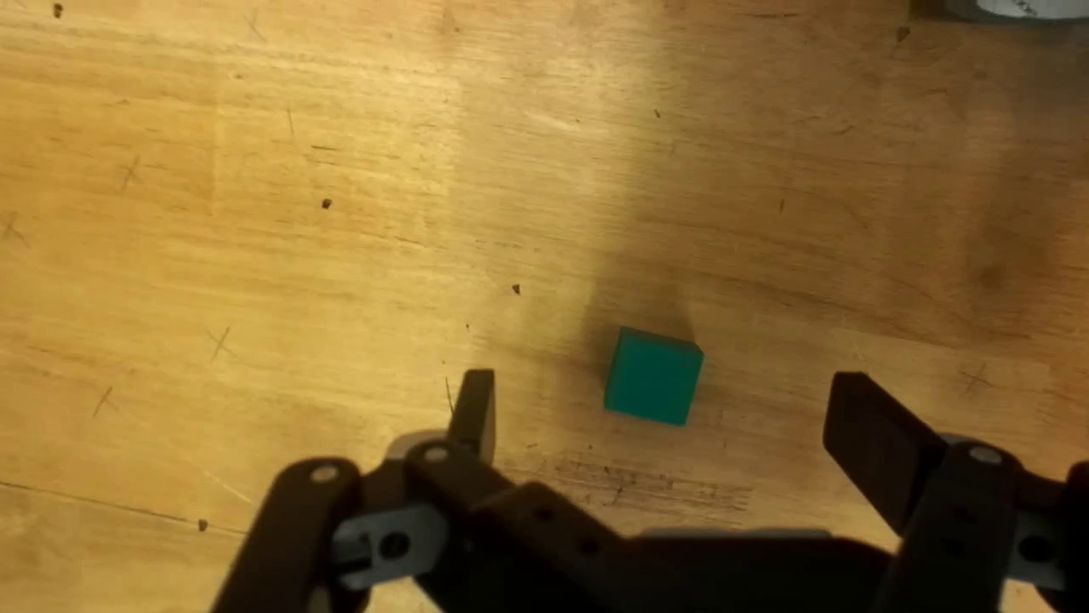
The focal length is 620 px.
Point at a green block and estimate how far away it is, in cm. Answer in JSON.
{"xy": [656, 367], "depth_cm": 25.3}
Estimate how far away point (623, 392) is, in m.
0.26
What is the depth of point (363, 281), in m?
0.28
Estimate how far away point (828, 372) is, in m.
0.27
